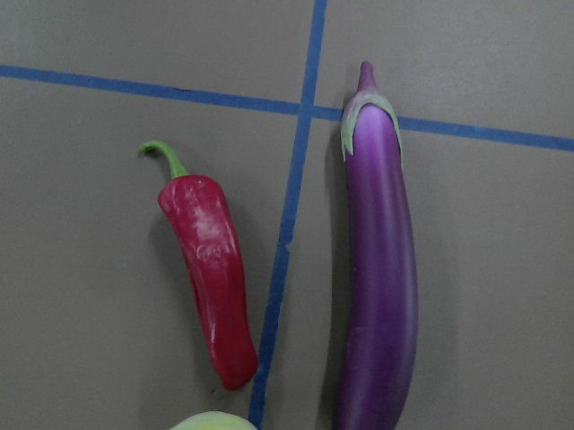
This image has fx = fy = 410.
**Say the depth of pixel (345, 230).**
Close to 28.9 cm.

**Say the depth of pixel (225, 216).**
Close to 26.4 cm.

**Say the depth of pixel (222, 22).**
Close to 32.8 cm.

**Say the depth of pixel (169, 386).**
Close to 26.9 cm.

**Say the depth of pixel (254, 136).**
Close to 30.6 cm.

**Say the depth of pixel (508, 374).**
Close to 26.5 cm.

